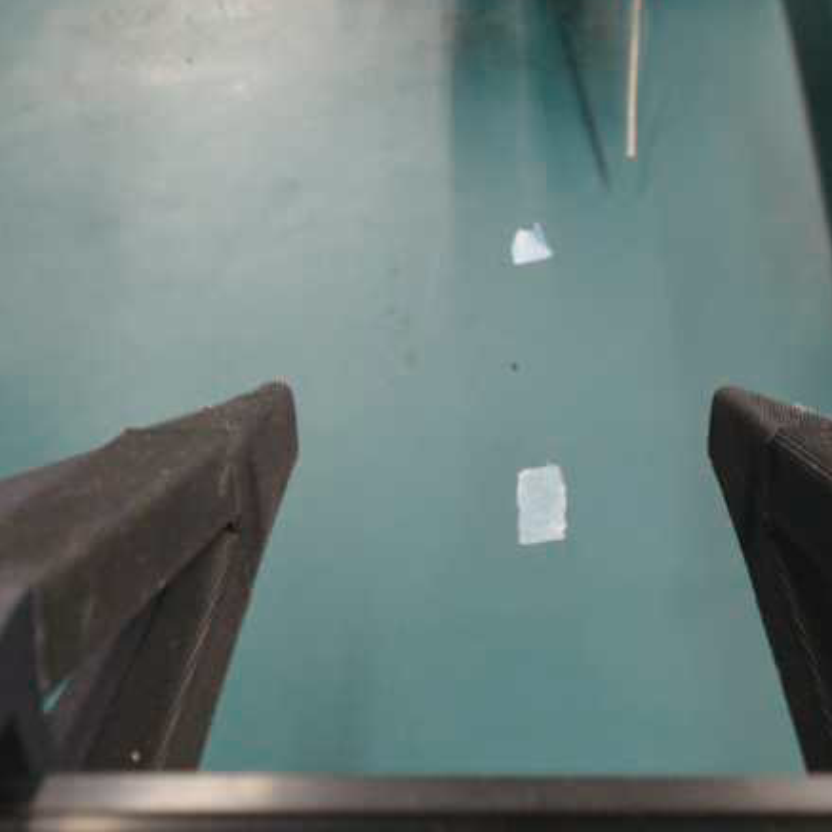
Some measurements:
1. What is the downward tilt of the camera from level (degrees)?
56°
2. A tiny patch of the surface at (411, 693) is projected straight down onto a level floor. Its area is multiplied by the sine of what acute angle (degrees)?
90°
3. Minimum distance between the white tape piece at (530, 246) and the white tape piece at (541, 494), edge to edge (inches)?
2.3 inches
